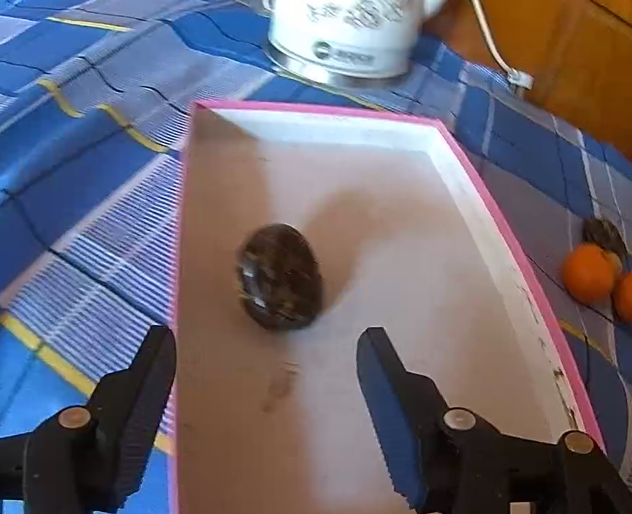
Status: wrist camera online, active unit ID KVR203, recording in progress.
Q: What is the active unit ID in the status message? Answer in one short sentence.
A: The active unit ID is KVR203.
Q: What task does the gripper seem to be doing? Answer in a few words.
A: Reaching for the dark oval object
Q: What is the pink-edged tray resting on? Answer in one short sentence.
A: The tray is resting on a blue plaid cloth.
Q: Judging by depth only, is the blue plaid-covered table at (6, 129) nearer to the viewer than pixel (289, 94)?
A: yes
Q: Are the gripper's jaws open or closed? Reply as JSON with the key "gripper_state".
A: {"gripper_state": "open"}
